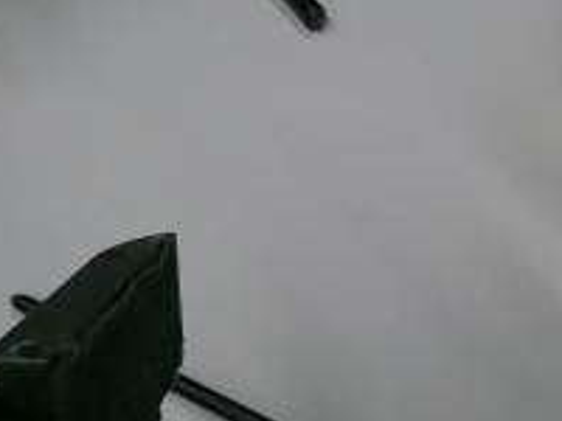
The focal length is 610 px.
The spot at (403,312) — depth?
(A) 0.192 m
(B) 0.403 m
A
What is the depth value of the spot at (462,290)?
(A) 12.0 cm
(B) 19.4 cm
B
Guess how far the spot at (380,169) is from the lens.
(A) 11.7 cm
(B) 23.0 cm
B
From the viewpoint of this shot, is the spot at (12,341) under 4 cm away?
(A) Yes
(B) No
B
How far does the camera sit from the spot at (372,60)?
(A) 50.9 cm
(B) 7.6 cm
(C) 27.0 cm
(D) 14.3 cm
C
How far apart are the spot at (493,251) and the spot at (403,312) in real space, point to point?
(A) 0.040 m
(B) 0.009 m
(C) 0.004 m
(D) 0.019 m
A
